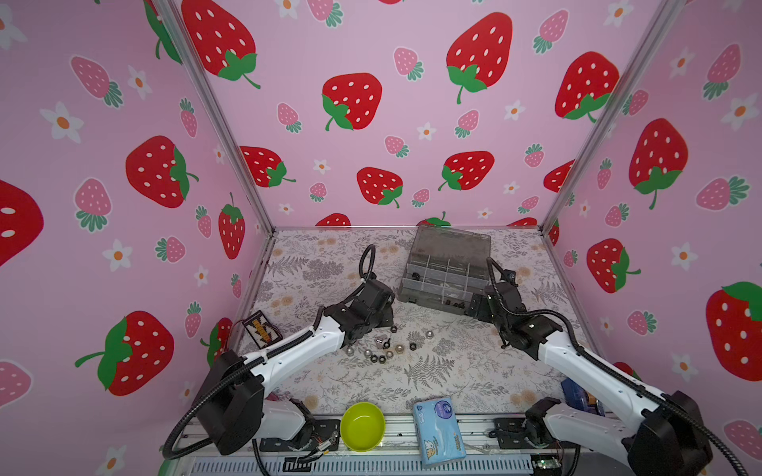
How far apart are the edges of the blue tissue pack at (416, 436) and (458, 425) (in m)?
0.11
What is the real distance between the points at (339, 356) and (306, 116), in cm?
75.7
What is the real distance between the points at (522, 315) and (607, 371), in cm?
18.2
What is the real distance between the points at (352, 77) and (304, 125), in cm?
22.4
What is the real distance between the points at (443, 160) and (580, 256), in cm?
61.0
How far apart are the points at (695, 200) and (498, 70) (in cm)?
57.2
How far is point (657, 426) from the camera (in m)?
0.40
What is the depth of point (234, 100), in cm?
85.2
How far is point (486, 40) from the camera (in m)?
0.76
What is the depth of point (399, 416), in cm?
78.9
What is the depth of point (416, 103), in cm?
88.2
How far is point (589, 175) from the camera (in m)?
1.01
